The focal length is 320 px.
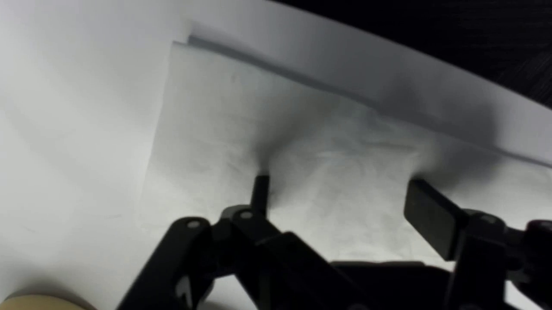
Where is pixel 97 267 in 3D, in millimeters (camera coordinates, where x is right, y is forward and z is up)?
(-114, 199, -70)

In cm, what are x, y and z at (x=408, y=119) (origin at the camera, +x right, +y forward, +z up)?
(6.0, 14.7, 1.7)

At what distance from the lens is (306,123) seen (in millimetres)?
152

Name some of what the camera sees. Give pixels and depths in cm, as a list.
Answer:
- napkin [202, 108]: 15.3 cm

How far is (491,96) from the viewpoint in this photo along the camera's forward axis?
140mm

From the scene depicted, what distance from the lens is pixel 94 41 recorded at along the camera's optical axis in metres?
0.144

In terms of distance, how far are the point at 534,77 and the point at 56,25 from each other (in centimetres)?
21.2

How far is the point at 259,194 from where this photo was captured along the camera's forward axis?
0.457 feet

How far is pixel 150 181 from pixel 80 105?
50 mm

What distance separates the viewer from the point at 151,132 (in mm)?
160

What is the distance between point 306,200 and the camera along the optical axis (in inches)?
6.62

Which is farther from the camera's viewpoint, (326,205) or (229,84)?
(326,205)

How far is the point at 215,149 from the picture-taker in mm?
161

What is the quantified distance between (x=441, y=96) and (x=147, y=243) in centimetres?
17.7

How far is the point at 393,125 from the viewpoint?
5.86 inches

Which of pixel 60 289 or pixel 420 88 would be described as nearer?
pixel 420 88

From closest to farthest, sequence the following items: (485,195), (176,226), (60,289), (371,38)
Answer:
(176,226), (371,38), (485,195), (60,289)

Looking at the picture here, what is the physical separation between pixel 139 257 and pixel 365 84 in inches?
6.43
